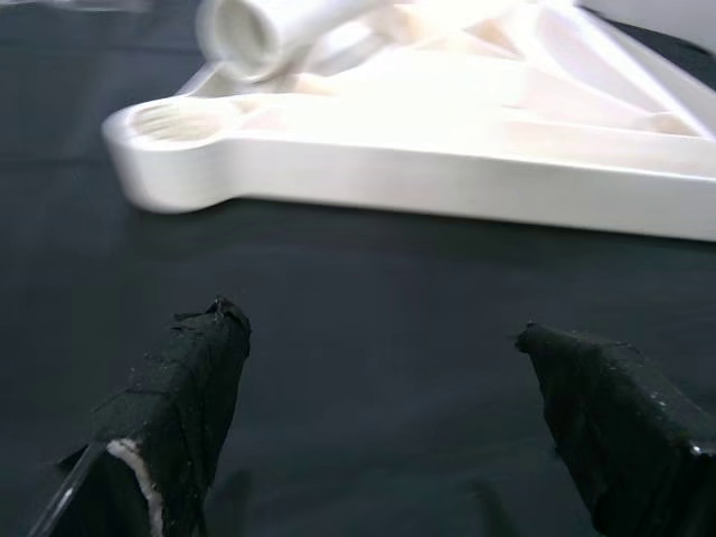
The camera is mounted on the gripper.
Would you say the spot at (564, 337) or the spot at (133, 234) is farther from the camera?
=> The spot at (133, 234).
Work out how far the spot at (355, 479) is from the camera's viewpoint. (Unit: cm)
=> 12.7 centimetres.
Which is nearer to us in this shot, the spot at (260, 244) or the spot at (233, 151)?
=> The spot at (233, 151).
